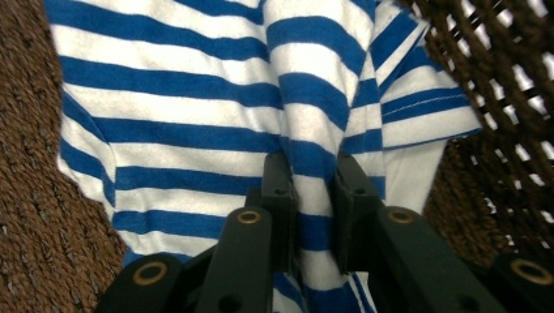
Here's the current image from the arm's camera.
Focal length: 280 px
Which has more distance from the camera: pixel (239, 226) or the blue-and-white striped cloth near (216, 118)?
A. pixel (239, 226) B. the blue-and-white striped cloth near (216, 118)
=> B.
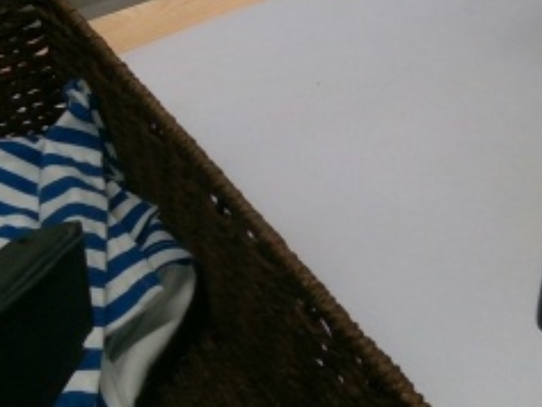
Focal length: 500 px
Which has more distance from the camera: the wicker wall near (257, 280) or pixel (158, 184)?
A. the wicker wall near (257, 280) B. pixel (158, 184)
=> B.
